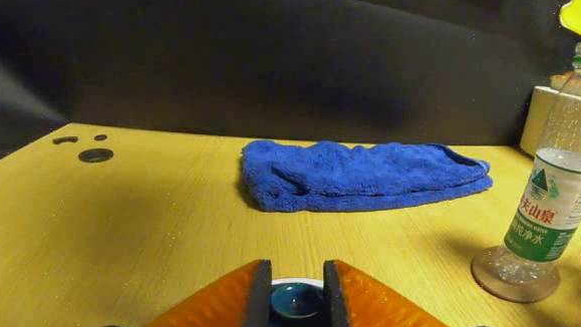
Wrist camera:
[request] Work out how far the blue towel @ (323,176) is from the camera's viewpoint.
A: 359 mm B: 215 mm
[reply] A
